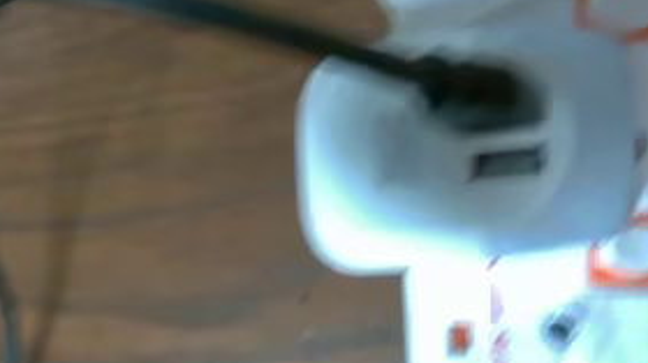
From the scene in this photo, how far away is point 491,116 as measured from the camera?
0.482 feet

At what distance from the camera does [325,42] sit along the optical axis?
0.109 m

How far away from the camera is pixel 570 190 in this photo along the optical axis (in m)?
0.146

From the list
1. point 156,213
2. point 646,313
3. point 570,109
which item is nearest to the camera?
point 570,109

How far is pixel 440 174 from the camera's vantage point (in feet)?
0.503

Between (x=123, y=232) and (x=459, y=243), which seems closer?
(x=459, y=243)

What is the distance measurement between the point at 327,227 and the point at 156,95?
0.344ft

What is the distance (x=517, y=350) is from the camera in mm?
179

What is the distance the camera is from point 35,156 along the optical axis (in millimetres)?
264

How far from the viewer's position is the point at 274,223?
22.9cm

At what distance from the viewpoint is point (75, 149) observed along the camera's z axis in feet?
0.845

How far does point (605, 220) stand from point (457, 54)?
43 millimetres

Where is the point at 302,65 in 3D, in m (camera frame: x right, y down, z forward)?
(-0.007, -0.034, 0.229)

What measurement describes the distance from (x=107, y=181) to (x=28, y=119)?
0.042 metres

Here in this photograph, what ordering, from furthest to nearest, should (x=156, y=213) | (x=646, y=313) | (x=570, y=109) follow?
(x=156, y=213)
(x=646, y=313)
(x=570, y=109)

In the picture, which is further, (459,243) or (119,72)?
(119,72)

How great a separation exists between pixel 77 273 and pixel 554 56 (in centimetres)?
17.6

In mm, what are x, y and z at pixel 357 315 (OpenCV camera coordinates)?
(9, 39, 218)

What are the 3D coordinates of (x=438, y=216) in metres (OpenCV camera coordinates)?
(0.022, 0.007, 0.154)

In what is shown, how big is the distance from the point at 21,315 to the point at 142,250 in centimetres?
5.9

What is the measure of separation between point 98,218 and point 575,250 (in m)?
0.155

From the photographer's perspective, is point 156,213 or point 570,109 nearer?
point 570,109

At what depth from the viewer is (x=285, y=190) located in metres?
0.229
